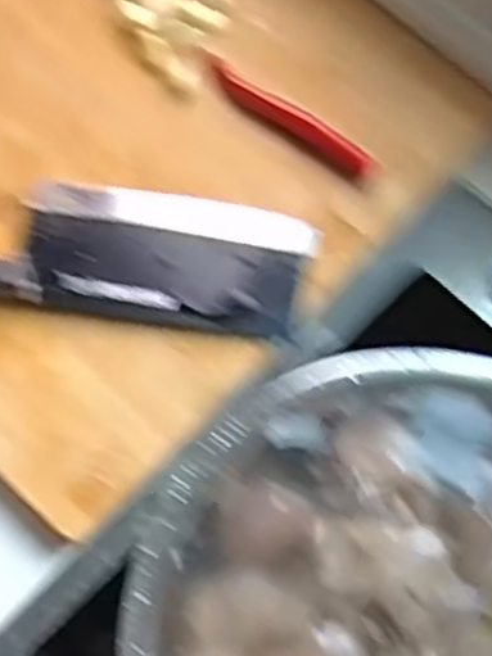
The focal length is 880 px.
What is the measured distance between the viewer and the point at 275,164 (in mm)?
598

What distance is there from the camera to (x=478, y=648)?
0.548m

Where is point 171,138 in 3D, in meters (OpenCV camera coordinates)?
(-0.051, -0.126, 0.596)

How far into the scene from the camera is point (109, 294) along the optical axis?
549 millimetres

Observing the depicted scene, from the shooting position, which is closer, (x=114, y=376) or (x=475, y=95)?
(x=114, y=376)

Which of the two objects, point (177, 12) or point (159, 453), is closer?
point (159, 453)

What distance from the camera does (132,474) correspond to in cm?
51.9

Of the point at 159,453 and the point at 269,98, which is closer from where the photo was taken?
the point at 159,453

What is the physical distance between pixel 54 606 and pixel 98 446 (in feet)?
0.331

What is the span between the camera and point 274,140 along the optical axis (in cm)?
60.1

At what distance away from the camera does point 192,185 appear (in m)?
0.597

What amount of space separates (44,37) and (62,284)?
7.24 inches

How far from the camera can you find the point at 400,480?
56.8cm

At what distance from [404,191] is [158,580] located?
11.56 inches

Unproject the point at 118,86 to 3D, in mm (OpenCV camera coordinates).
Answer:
(-87, -162, 597)

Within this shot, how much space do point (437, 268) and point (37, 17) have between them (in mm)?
321

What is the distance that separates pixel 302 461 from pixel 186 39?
0.963 ft

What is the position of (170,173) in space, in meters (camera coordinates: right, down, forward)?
(-0.052, -0.102, 0.595)

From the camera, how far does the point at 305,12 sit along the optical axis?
63.7 cm

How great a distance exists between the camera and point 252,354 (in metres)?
0.555

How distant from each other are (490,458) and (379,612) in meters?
0.122
